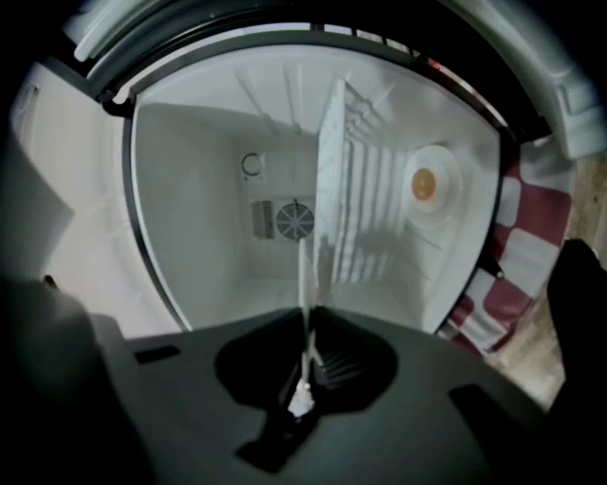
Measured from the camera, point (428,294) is 20.9 centimeters away.
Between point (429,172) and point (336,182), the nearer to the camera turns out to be point (336,182).
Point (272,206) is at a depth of 29.4 centimeters.
